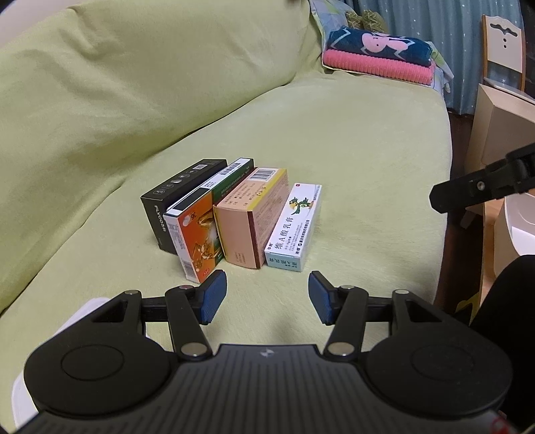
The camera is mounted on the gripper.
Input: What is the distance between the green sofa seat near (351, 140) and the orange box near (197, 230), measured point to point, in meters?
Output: Approximately 0.343 m.
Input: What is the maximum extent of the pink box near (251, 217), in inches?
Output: About 4.8 in, I think.
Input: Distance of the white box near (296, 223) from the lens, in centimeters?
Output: Estimated at 28.2 cm.
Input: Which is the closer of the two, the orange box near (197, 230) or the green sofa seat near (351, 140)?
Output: It's the orange box.
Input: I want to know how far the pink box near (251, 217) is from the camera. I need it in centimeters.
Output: Maybe 23.3 cm.
